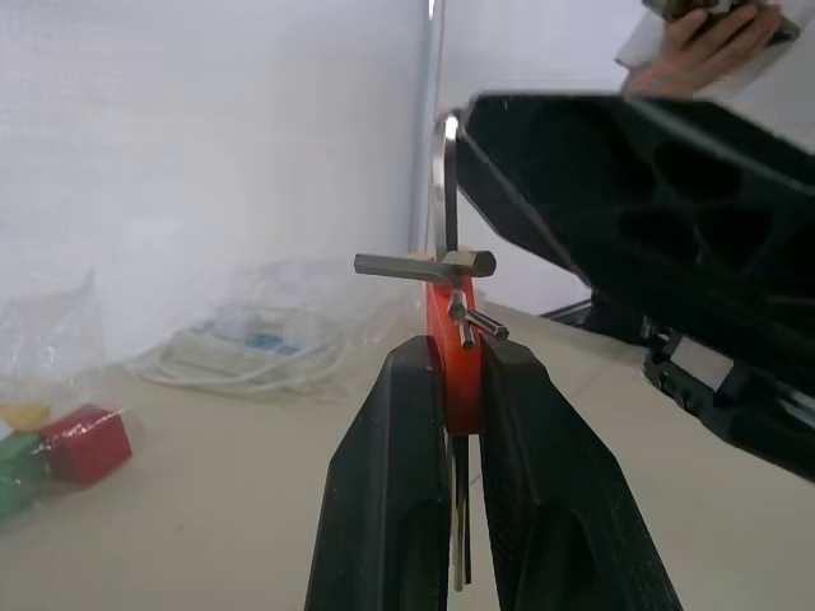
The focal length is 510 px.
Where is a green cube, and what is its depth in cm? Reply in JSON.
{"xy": [15, 475], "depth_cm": 34.0}
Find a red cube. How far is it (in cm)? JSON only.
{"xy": [88, 443], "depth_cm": 36.8}
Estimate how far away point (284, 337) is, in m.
0.552
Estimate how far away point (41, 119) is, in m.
0.544
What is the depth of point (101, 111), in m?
0.593
